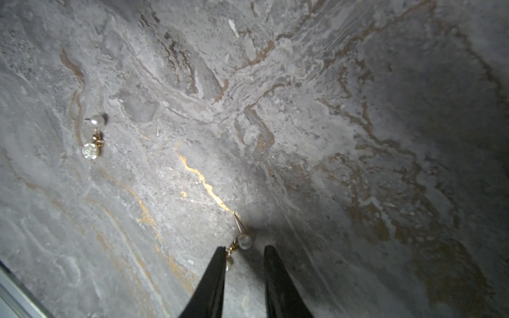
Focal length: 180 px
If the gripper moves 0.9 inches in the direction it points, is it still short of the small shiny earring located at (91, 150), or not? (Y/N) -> Y
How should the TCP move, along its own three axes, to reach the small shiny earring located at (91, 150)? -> It's 4.3 inches to the left, 1.4 inches up and 1.9 inches forward.
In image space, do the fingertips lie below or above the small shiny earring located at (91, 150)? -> The fingertips appear below the small shiny earring located at (91, 150) in the picture.
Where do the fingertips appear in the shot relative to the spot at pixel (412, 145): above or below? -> The fingertips appear below the spot at pixel (412, 145) in the shot.
